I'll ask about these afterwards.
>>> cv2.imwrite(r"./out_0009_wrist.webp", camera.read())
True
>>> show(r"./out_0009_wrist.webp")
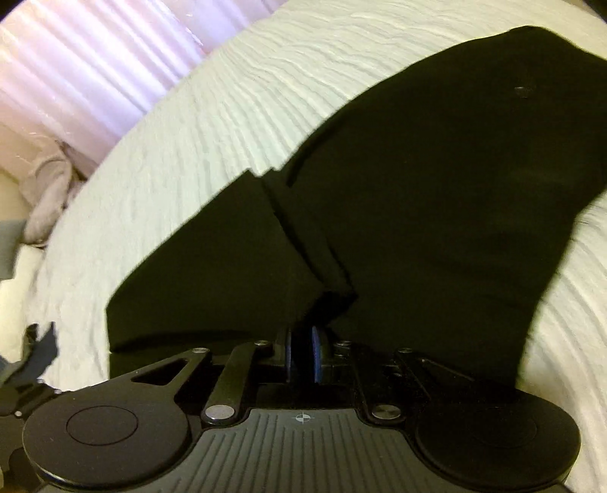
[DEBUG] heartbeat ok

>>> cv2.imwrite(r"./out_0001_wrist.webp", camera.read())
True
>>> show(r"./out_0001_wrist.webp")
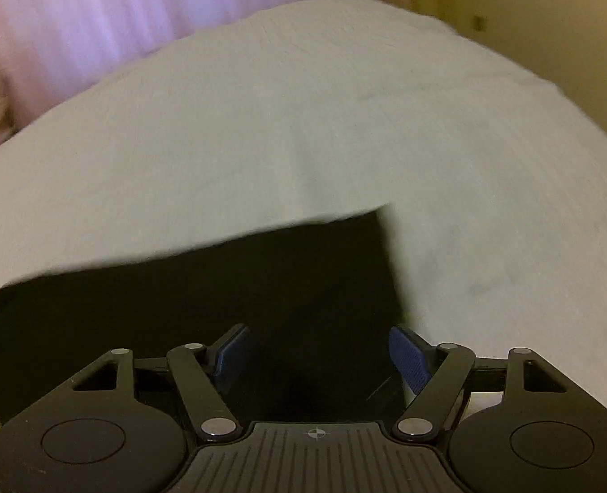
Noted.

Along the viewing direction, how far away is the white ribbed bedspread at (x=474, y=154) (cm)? 32.0 centimetres
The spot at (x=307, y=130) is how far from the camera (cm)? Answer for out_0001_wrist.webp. 39.8 centimetres
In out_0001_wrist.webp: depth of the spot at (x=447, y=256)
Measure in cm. 25.9 centimetres
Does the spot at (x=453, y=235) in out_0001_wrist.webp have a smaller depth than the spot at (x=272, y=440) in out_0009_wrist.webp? no
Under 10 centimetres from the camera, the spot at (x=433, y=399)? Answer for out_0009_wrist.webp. yes
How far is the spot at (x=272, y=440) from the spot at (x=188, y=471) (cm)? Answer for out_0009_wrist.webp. 1.9 centimetres
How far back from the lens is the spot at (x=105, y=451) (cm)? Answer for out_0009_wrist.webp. 3.9 centimetres
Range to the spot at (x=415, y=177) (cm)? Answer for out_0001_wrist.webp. 31.5 centimetres
